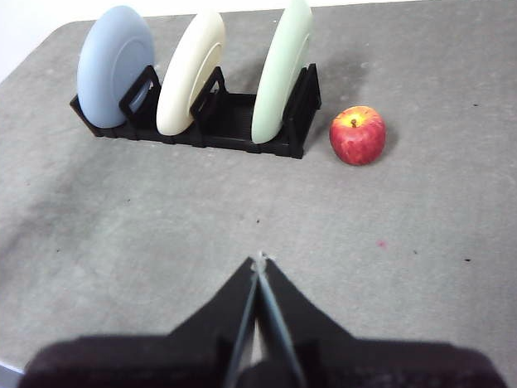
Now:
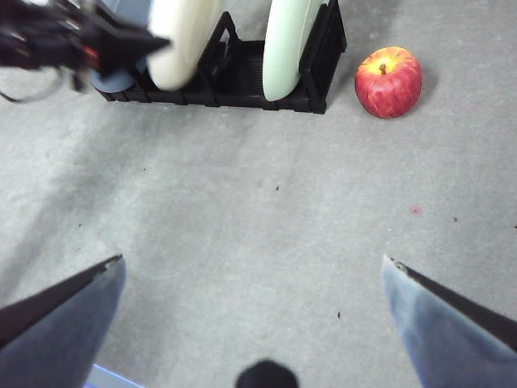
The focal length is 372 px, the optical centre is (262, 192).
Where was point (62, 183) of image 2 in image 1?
[42, 210]
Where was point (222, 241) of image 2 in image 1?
[203, 268]
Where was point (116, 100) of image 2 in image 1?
[104, 136]
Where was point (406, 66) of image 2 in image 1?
[373, 122]
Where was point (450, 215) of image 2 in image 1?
[410, 249]
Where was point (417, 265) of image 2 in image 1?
[383, 291]
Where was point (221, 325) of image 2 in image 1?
hidden
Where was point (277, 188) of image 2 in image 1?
[257, 221]
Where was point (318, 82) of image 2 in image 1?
[298, 131]
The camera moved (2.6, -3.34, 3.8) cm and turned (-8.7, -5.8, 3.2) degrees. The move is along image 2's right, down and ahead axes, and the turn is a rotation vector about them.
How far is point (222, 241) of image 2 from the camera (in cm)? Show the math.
In image 1: (203, 268)
Lens distortion: small
With the camera's turn undone = (203, 268) rotated by (8.7, 5.8, -3.2) degrees = (245, 212)
Shift in y = 212 - 241 = -29 px
Pixels from centre = 212 - 192 = 20 px
Depth = (focal length × move down - pixels from centre × move ahead) / shift = (372 × (-3.34) - 20 × 3.8) / (-29) = (-1242.48 - 76) / (-29) = -1318.48 / (-29) = 45.5 cm
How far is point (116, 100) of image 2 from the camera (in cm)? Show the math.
In image 1: (104, 136)
Lens distortion: small
With the camera's turn undone = (104, 136) rotated by (8.7, 5.8, -3.2) degrees = (138, 88)
Shift in x = 138 - 116 = 22 px
Pixels from centre = 138 - 262 = -124 px
Depth = (focal length × move right - pixels from centre × move ahead) / shift = (372 × 2.6 - (-124) × 3.8) / 22 = (967.2 - (-471.2)) / 22 = 1438.4 / 22 = 65.4 cm
